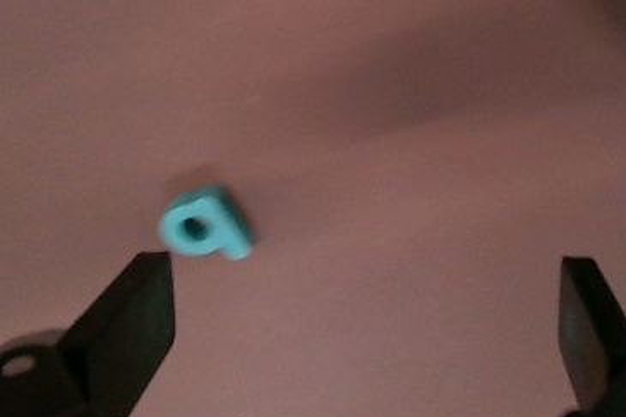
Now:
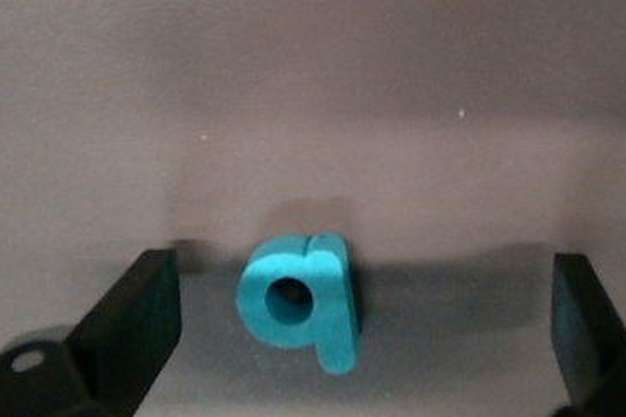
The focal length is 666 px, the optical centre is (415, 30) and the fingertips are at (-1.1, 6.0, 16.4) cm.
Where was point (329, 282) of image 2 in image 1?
[215, 214]
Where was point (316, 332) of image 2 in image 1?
[218, 242]
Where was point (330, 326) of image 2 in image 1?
[225, 237]
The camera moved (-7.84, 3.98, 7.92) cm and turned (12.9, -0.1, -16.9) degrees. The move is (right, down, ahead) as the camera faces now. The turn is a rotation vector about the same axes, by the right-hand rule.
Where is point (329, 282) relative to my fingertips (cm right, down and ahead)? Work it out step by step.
In image 1: (215, 214)
Lens distortion: small
Corrected for the turn = (215, 214) rotated by (-12.9, 0.1, 16.9) degrees = (128, 312)
Shift in x = 128 - 329 = -201 px
Pixels from centre = 128 - 415 = -287 px
Depth = (focal length * move right - pixels from centre * move ahead) / shift = (666 * (-7.84) - (-287) * 7.92) / (-201) = (-5221.44 - (-2273.04)) / (-201) = -2948.4 / (-201) = 14.7 cm
Right of the camera = (x - centre x) * depth / focal length = (329 - 415) * 14.7 / 666 = -1.9 cm
Down from the camera = (y - centre y) * depth / focal length = (282 - 30) * 14.7 / 666 = 5.6 cm
Offset = (right, down, depth) - fingertips = (-1.9, 5.6, 14.7) - (-1.1, 6.0, 16.4) = (-0.8, -0.4, -1.7) cm
If I closed now, would that point be between the fingertips? yes
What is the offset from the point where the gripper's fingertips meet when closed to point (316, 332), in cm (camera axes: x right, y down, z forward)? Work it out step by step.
In image 1: (218, 242)
Lens distortion: small
Corrected for the turn = (218, 242) rotated by (-12.9, 0.1, 16.9) degrees = (120, 344)
Shift in x = 120 - 316 = -196 px
Pixels from centre = 120 - 415 = -295 px
Depth = (focal length * move right - pixels from centre * move ahead) / shift = (666 * (-7.84) - (-295) * 7.92) / (-196) = (-5221.44 - (-2336.4)) / (-196) = -2885.04 / (-196) = 14.7 cm
Right of the camera = (x - centre x) * depth / focal length = (316 - 415) * 14.7 / 666 = -2.2 cm
Down from the camera = (y - centre y) * depth / focal length = (332 - 30) * 14.7 / 666 = 6.7 cm
Offset = (right, down, depth) - fingertips = (-2.2, 6.7, 14.7) - (-1.1, 6.0, 16.4) = (-1.1, 0.7, -1.7) cm
If I closed now, would that point be between the fingertips? yes
